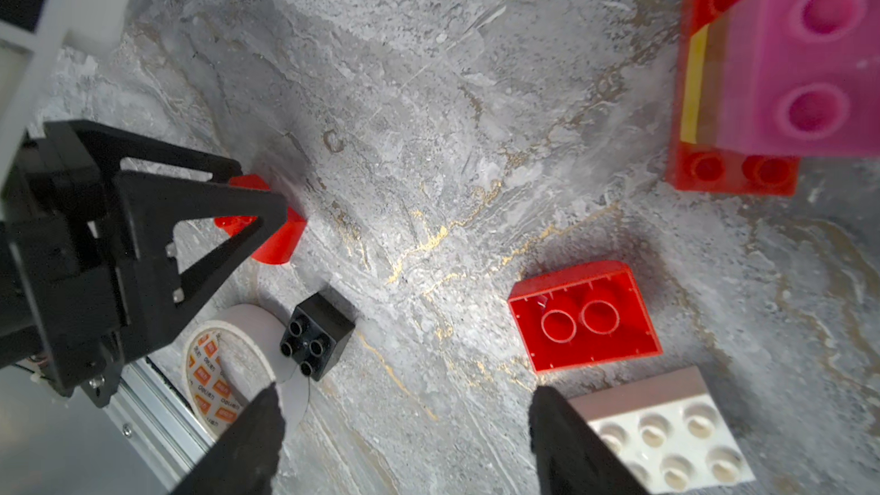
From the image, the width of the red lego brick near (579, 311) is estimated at 5 cm.
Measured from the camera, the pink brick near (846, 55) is 7 cm away.
